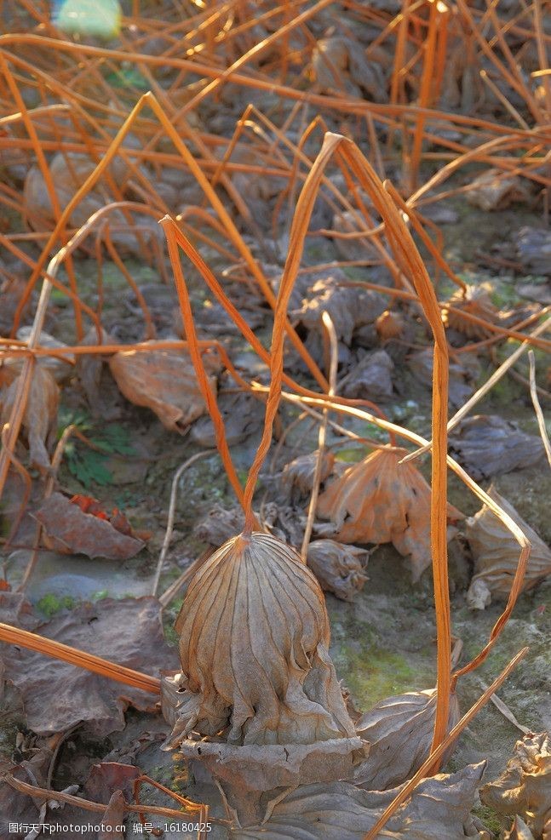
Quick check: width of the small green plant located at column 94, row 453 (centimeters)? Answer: 10.0 centimeters.
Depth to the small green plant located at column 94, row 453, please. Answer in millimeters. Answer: 1704 millimeters.
